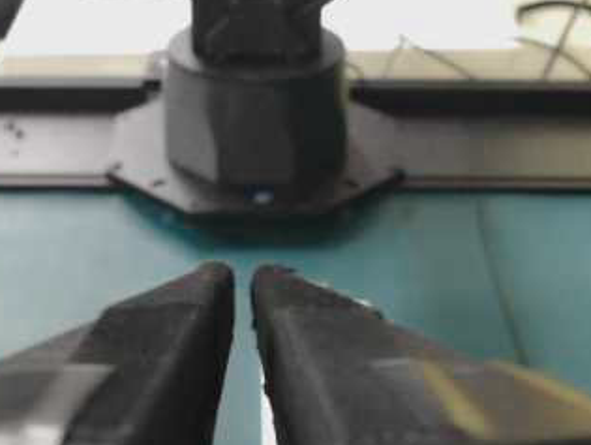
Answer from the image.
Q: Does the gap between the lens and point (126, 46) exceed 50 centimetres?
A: yes
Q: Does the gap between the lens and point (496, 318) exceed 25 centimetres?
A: yes
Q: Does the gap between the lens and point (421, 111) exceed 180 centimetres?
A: no
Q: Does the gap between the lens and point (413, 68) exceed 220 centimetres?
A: no
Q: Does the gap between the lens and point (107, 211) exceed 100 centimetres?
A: no
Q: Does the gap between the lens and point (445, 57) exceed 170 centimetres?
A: no
